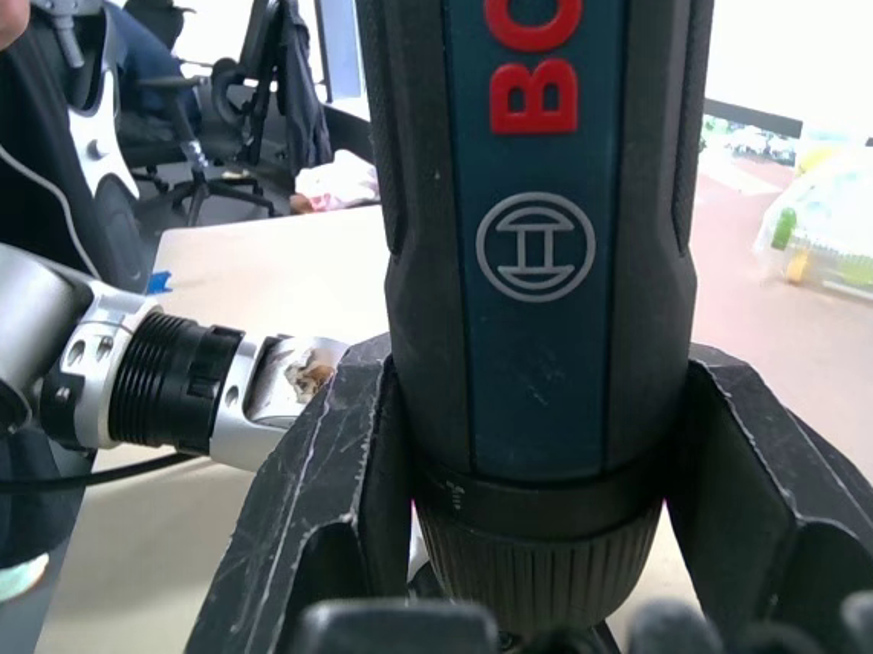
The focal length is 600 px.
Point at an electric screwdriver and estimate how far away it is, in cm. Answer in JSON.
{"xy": [535, 49], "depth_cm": 5.5}
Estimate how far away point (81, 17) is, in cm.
101.2
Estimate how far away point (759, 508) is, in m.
0.060
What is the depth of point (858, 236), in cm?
51.1
